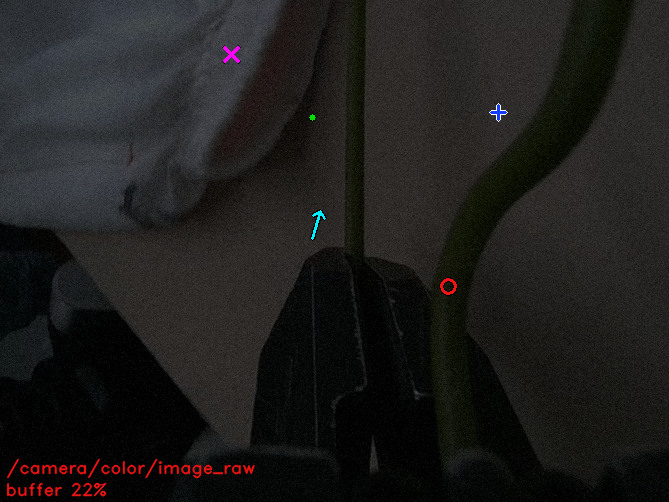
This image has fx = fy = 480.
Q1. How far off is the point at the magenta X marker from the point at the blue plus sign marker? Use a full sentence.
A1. The point at the blue plus sign marker and the point at the magenta X marker sit about 82 millimeters from each other.

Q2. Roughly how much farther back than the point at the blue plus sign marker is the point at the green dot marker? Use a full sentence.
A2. From the viewpoint, the point at the green dot marker is farther than the point at the blue plus sign marker by approximately 27 millimeters.

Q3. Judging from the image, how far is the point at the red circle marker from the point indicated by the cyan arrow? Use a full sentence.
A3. As the crow flies, the point at the red circle marker to the point indicated by the cyan arrow is 87 millimeters.

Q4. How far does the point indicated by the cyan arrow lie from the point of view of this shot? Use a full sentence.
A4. The distance from the camera to the point indicated by the cyan arrow is 142 millimeters.

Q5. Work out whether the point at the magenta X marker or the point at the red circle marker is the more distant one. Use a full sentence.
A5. Given the point at the magenta X marker and the point at the red circle marker, the farther one from the lens is the point at the magenta X marker.

